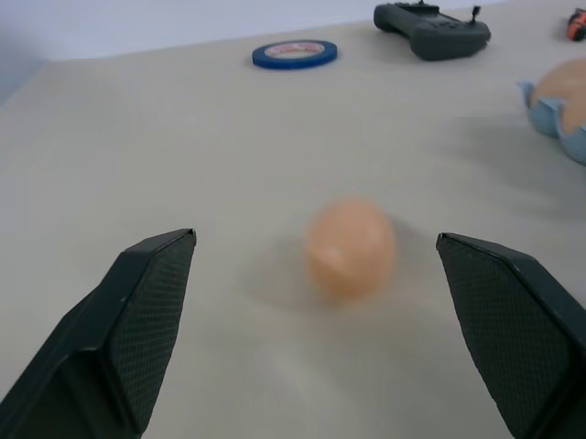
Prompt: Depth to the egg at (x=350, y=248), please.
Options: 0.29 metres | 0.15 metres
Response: 0.15 metres

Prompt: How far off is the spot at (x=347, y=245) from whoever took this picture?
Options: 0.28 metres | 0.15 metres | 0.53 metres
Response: 0.15 metres

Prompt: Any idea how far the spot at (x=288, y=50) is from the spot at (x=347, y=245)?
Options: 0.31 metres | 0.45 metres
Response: 0.45 metres

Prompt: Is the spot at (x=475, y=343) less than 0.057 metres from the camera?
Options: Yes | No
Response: No

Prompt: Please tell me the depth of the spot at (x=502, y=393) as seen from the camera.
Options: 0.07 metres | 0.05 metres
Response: 0.07 metres

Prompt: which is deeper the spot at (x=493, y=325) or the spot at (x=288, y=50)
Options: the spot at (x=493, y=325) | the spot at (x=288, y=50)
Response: the spot at (x=288, y=50)

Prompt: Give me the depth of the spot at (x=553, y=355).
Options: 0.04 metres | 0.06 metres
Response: 0.06 metres

